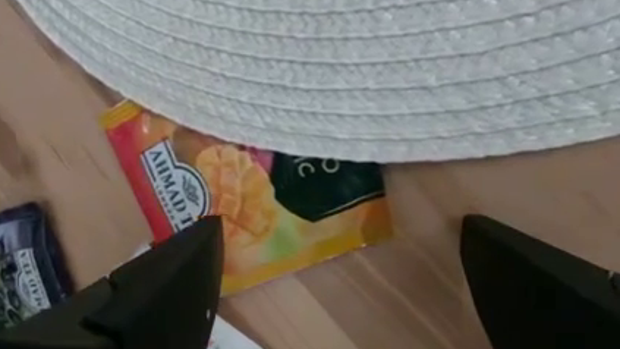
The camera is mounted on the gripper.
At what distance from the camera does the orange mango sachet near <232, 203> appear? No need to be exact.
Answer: 0.14 m
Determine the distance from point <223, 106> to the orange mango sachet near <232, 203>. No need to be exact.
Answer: 0.03 m
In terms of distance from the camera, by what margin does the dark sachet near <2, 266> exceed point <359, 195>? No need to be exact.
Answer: 0.07 m
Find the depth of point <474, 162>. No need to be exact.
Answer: 0.11 m
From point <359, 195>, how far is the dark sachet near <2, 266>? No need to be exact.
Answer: 0.16 m
